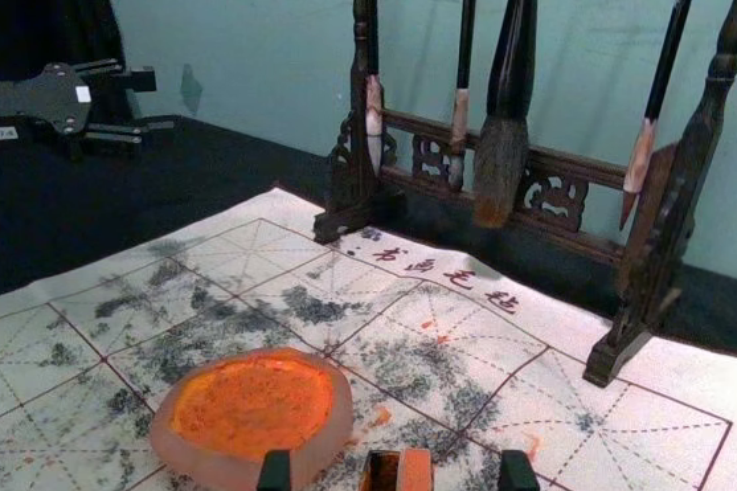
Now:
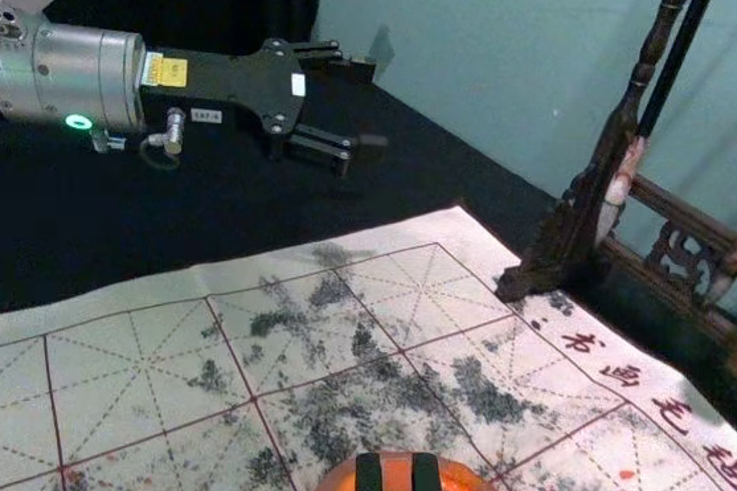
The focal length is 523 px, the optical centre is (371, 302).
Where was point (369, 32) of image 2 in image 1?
[177, 73]
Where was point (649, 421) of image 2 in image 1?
[441, 287]
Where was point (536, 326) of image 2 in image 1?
[351, 253]
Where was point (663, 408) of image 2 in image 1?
[453, 277]
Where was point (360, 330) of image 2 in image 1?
[197, 291]
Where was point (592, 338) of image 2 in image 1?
[397, 250]
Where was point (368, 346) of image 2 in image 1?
[205, 299]
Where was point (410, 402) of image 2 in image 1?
[247, 328]
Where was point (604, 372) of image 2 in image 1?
[407, 269]
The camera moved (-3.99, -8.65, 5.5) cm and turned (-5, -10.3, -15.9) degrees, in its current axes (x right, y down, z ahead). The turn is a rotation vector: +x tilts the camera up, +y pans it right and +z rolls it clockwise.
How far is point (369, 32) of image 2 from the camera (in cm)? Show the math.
Same point in image 1: (177, 73)
Lens distortion: small
Corrected for the turn = (177, 73) rotated by (5, 10.3, 15.9) degrees = (346, -6)
Shift in y = -6 − 32 = -38 px
Pixels from centre = -6 − 302 = -308 px
Depth = (focal length × move down − pixels from centre × move ahead) ÷ shift = (523 × (-8.65) − (-308) × 5.5) ÷ (-38) = (-4523.95 − (-1694)) ÷ (-38) = -2829.95 ÷ (-38) = 74.5 cm
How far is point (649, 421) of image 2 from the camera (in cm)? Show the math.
Same point in image 1: (441, 287)
Lens distortion: small
Corrected for the turn = (441, 287) rotated by (5, 10.3, 15.9) degrees = (548, 274)
Shift in y = 274 − 421 = -147 px
Pixels from centre = 274 − 302 = -28 px
Depth = (focal length × move down − pixels from centre × move ahead) ÷ shift = (523 × (-8.65) − (-28) × 5.5) ÷ (-147) = (-4523.95 − (-154)) ÷ (-147) = -4369.95 ÷ (-147) = 29.7 cm
